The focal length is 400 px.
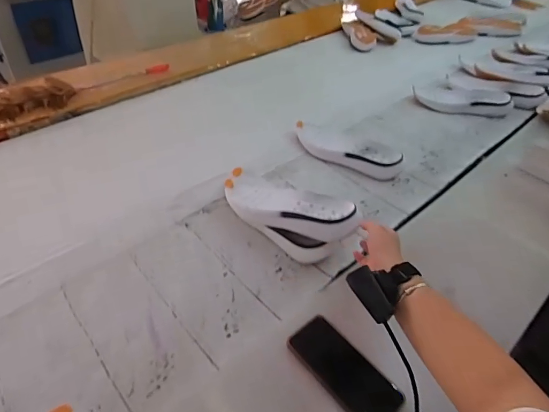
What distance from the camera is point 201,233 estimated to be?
2.575 feet

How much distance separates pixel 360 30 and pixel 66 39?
176.5 cm

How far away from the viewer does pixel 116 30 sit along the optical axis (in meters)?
1.466

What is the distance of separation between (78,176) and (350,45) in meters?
1.011

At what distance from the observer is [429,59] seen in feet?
4.265

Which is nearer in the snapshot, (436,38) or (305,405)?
(305,405)

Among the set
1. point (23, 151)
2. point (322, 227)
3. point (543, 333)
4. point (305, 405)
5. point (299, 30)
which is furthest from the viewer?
point (299, 30)

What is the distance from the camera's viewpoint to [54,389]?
55.9 cm

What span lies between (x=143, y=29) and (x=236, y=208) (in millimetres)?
1053

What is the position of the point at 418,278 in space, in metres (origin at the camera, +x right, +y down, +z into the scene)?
(0.186, 0.093, 0.534)

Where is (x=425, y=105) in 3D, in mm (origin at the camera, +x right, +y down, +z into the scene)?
(425, -285, 1138)

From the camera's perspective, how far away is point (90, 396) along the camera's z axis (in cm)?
55.8

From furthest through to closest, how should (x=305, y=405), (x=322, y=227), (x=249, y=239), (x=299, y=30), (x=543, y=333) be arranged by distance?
(x=299, y=30) > (x=543, y=333) > (x=249, y=239) > (x=322, y=227) > (x=305, y=405)

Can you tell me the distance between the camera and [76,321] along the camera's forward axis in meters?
0.632

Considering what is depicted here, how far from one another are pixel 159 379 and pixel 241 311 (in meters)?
0.160

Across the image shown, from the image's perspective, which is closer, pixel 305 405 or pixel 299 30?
pixel 305 405

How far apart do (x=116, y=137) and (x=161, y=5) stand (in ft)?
2.396

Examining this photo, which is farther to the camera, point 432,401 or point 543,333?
point 543,333

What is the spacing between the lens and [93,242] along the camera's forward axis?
74.6cm

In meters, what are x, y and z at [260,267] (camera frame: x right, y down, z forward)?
(-0.027, 0.113, 0.739)

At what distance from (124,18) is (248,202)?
107.9 centimetres

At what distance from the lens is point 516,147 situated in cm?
91.8

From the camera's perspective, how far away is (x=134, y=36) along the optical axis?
1490mm
